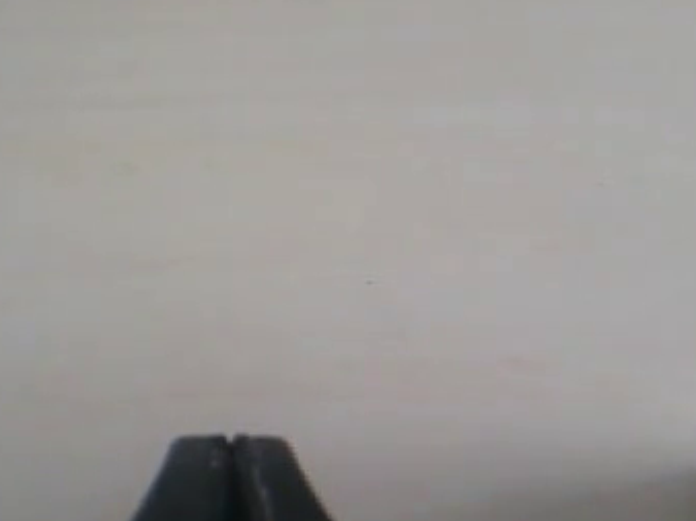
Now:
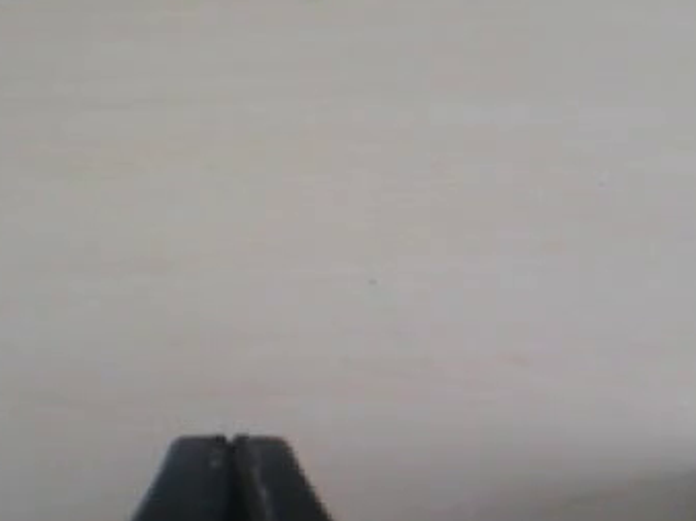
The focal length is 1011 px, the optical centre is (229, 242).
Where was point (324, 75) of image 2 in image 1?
[322, 76]
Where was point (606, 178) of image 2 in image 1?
[603, 181]
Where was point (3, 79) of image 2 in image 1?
[1, 78]
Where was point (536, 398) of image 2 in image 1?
[533, 400]
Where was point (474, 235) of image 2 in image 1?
[472, 237]
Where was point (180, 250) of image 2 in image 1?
[178, 250]
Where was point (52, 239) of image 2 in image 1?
[51, 239]
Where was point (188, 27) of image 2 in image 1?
[187, 28]
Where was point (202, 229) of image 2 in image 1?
[201, 230]
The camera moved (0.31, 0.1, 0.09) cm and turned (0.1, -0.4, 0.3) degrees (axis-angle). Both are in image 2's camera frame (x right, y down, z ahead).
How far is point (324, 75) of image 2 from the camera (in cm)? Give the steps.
Same point in image 1: (322, 76)
Lens distortion: small
Corrected for the turn = (322, 76) rotated by (-0.1, 0.4, -0.3) degrees = (328, 77)
Shift in x = 328 - 324 = 4 px, too small to triangulate
Depth ≈ 57.8 cm
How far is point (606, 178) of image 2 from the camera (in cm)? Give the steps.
Same point in image 1: (603, 181)
Lens distortion: small
Corrected for the turn = (603, 181) rotated by (-0.1, 0.4, -0.3) degrees = (611, 181)
Shift in x = 611 - 606 = 5 px, too small to triangulate
Depth ≈ 52.4 cm
